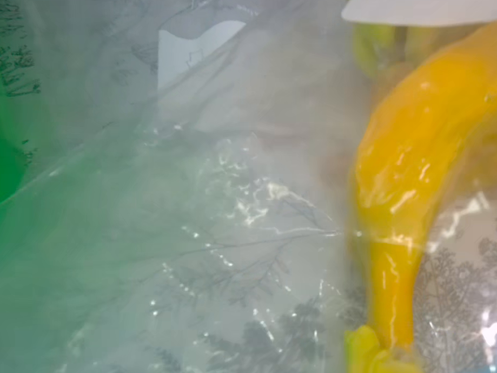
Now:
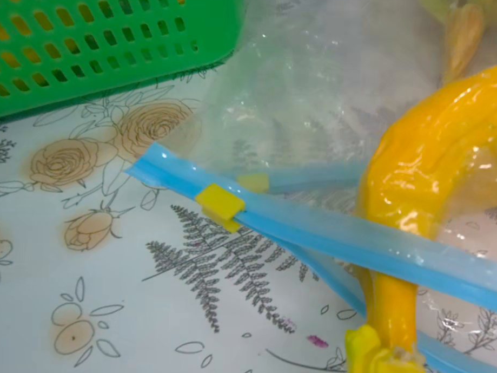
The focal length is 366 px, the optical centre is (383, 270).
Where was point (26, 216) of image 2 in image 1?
out of view
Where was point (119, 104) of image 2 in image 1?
out of view
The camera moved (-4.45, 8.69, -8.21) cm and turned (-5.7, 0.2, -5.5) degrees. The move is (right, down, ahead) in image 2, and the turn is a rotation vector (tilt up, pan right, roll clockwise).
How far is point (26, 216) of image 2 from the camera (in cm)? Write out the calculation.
Same point in image 1: out of view, so can't triangulate
Depth ≈ 15.4 cm
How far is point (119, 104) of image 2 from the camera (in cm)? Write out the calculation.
Same point in image 1: out of view, so can't triangulate
Depth ≈ 18.5 cm
